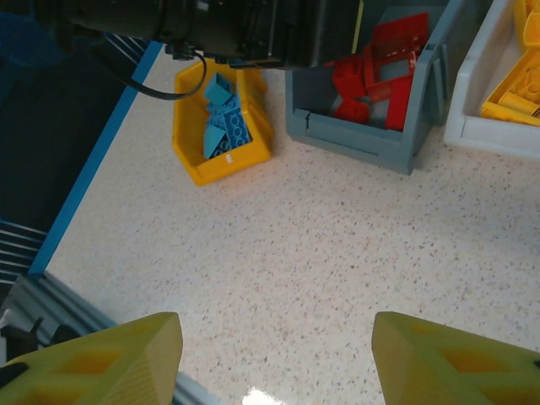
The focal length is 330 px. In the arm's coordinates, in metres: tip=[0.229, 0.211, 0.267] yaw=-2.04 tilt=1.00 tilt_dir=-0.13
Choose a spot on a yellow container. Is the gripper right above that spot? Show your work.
Yellow container: at (190, 143)
Where the gripper would land: (408, 354)
Error right in the image ≈ -0.234 m
Error up in the image ≈ 0.275 m
Image right, in the arm's axes = (cos(yaw), sin(yaw)) = (cos(-2.04), sin(-2.04)) = (-0.452, -0.892)
Image up, in the arm's axes = (-sin(yaw), cos(yaw)) = (0.892, -0.452)
Move = error right × image right + error up × image up = -0.234 × (-0.452, -0.892) + 0.275 × (0.892, -0.452) = (0.351, 0.084) m
Target = tip + move = (0.229, 0.211) + (0.351, 0.084) = (0.580, 0.295) m
Length of the move = √(0.351² + 0.084²) = 0.361 m
Lined up (within 0.02 m)? 0.361 ≥ 0.02, so no
